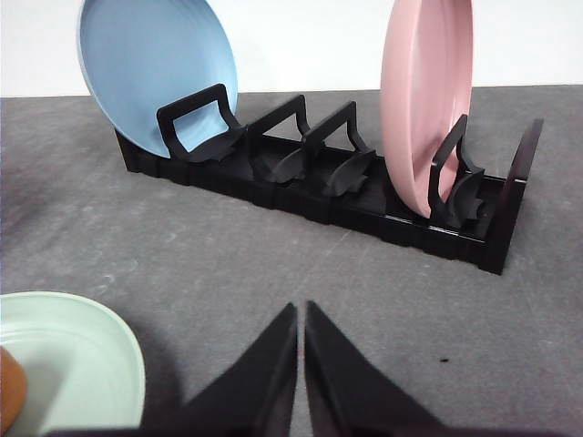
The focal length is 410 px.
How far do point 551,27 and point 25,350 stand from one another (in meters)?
0.753

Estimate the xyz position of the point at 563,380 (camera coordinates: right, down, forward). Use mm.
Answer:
(149, 92, 233)

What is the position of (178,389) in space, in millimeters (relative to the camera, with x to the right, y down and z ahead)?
(-70, 99, 239)

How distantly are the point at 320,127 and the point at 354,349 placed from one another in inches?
11.44

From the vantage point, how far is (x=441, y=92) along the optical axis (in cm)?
38.0

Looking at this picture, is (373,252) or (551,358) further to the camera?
(373,252)

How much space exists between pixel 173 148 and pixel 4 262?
18.2cm

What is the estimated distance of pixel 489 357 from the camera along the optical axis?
0.812 feet

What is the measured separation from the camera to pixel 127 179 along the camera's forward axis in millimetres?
461

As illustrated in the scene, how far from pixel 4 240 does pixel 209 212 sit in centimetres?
18.2

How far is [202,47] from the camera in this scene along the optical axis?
0.494 metres

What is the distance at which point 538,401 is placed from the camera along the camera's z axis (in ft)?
0.731

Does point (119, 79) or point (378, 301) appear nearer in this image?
point (378, 301)

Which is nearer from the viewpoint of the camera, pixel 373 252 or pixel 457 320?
pixel 457 320

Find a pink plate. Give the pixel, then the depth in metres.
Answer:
[424, 101], 0.357 metres

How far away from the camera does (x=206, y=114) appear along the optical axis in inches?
19.47

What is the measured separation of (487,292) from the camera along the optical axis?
11.49 inches

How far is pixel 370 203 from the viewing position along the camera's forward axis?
392 mm
